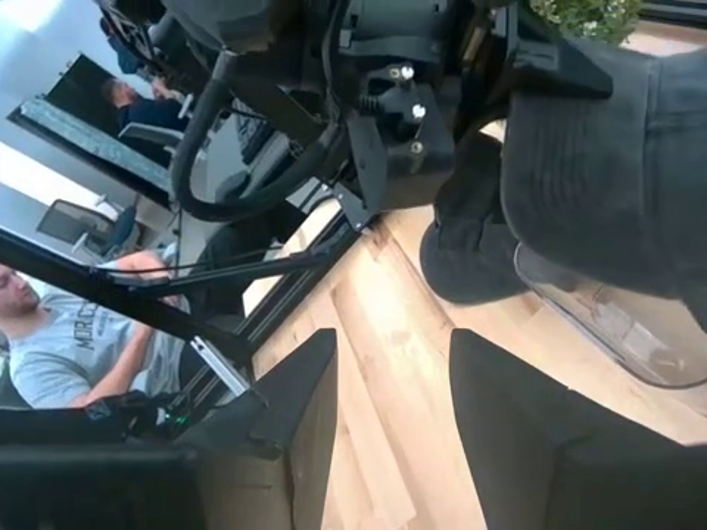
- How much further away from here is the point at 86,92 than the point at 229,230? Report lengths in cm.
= 337.5
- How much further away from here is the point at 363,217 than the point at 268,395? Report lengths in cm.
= 67.7
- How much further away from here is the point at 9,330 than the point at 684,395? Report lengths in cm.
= 105.6
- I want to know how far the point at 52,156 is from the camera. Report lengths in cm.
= 455.8
